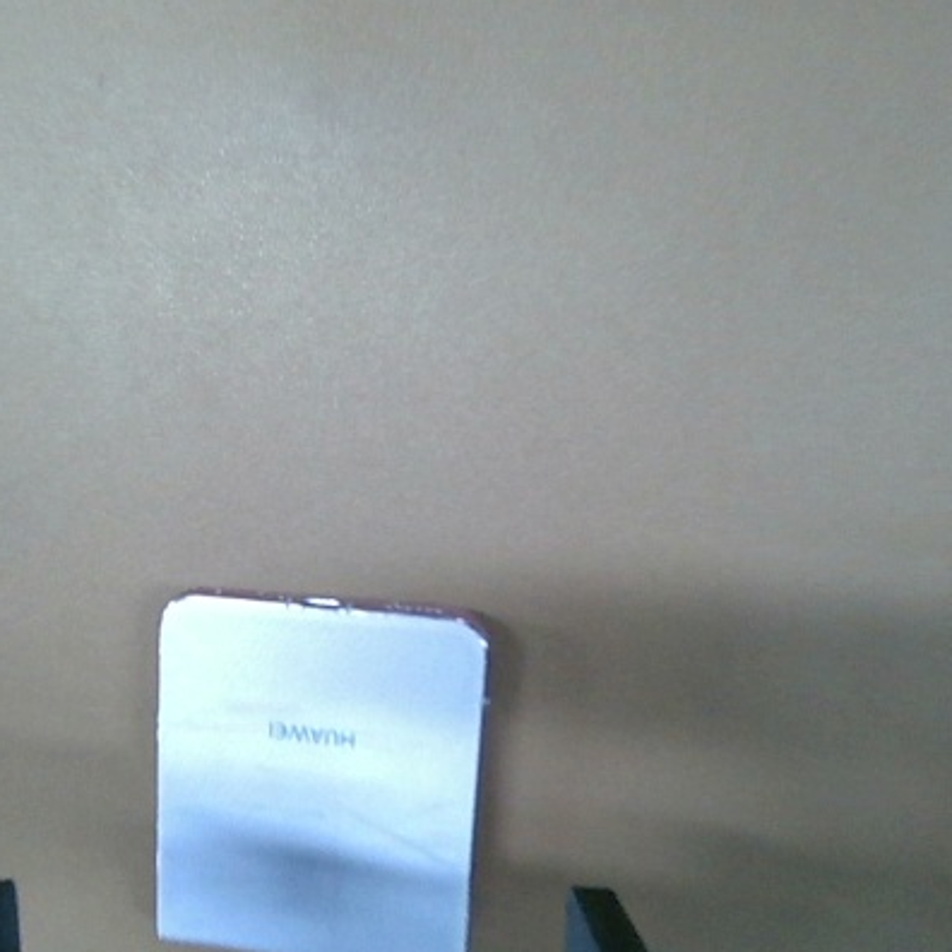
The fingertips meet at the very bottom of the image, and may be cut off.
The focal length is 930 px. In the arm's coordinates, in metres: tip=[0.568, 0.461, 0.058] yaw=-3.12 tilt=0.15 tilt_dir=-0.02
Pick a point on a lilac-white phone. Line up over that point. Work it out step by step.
Lilac-white phone: pixel (323, 782)
Spot straight below the gripper: (341, 814)
Offset right in the image ~ -0.005 m
Offset up in the image ~ 0.007 m
Image right, in the arm's axes = (cos(yaw), sin(yaw)) = (cos(-3.12), sin(-3.12)) = (-1.000, -0.022)
Image up, in the arm's axes = (-sin(yaw), cos(yaw)) = (0.022, -1.000)
Move = offset right * image right + offset up * image up = -0.005 * (-1.000, -0.022) + 0.007 * (0.022, -1.000) = (0.005, -0.007) m
Target = tip + move = (0.568, 0.461) + (0.005, -0.007) = (0.573, 0.454) m
Distance to move = sqrt(0.005**2 + (-0.007)**2) = 0.009 m
Already lined up (within 0.02 m)? 0.009 < 0.02, so yes
